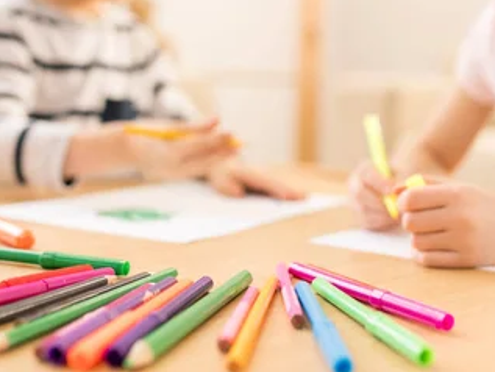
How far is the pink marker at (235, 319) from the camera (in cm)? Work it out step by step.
Opposite edges: (254, 286), (219, 350)
Real size parallel to the image plane ≈ 3.6 cm
Apparent size = √((254 - 219)² + (350 - 286)²) = 73 px
Focal length ≈ 970 px
Distance from the camera = focal length · real size / apparent size = 970 · 3.6 / 73 = 47.8 cm
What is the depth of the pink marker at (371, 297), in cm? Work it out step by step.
Opposite edges: (288, 267), (454, 325)
Real size parallel to the image plane ≈ 9.6 cm
Apparent size = √((454 - 288)² + (325 - 267)²) = 176 px
Distance from the camera = focal length · real size / apparent size = 970 · 9.6 / 176 = 52.9 cm
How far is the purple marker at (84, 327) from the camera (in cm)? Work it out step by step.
Opposite edges: (48, 363), (172, 270)
Real size parallel to the image plane ≈ 7.1 cm
Apparent size = √((172 - 48)² + (363 - 270)²) = 155 px
Distance from the camera = focal length · real size / apparent size = 970 · 7.1 / 155 = 44.4 cm
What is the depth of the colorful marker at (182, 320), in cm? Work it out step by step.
Opposite edges: (123, 367), (252, 278)
Real size parallel to the image plane ≈ 7.5 cm
Apparent size = √((252 - 123)² + (367 - 278)²) = 157 px
Distance from the camera = focal length · real size / apparent size = 970 · 7.5 / 157 = 46.3 cm
